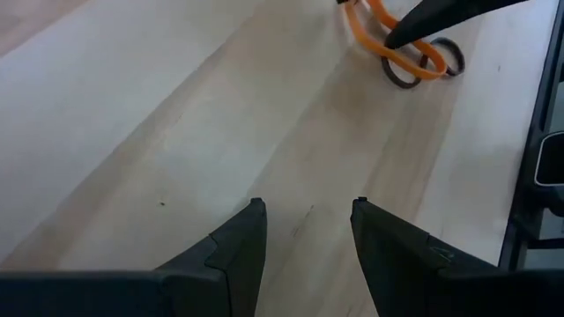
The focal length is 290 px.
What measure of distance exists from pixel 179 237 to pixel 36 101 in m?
0.064

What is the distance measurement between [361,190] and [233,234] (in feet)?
0.253

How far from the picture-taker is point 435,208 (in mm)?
150

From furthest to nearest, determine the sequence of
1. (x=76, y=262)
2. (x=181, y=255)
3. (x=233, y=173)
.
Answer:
1. (x=233, y=173)
2. (x=76, y=262)
3. (x=181, y=255)

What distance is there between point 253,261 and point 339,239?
0.182 ft

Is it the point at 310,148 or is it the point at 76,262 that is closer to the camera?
the point at 76,262

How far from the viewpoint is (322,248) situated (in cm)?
12.0

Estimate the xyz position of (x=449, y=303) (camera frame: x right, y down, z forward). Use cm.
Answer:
(3.1, 2.7, 5.3)

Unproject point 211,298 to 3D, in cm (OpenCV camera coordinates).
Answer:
(-1.3, 2.4, 5.0)

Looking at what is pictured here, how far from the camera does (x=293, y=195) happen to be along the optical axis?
0.393 ft

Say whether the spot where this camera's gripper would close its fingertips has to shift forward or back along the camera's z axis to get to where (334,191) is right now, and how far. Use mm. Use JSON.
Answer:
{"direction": "forward", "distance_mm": 18}

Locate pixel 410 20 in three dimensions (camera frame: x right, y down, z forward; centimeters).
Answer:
(6.4, -7.1, 14.3)

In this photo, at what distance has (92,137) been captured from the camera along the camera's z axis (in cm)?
9.5

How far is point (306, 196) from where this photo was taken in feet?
0.400

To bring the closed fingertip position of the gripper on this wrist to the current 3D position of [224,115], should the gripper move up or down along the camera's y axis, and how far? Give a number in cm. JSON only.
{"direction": "up", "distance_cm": 3.7}

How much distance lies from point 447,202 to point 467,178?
24 mm

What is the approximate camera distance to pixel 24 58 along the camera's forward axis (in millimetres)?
92

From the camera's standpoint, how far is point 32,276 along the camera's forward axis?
0.035 metres

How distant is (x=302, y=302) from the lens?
0.112m

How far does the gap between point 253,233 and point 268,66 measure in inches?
3.14

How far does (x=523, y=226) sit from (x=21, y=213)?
23.9cm

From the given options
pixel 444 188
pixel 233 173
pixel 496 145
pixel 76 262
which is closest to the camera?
pixel 76 262

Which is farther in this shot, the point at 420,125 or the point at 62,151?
the point at 420,125

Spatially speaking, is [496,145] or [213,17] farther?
[496,145]

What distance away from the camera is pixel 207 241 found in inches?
2.81

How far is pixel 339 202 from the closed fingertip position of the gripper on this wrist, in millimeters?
23

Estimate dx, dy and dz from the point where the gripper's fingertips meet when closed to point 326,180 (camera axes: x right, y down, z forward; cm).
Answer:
(0.9, -1.1, 1.8)
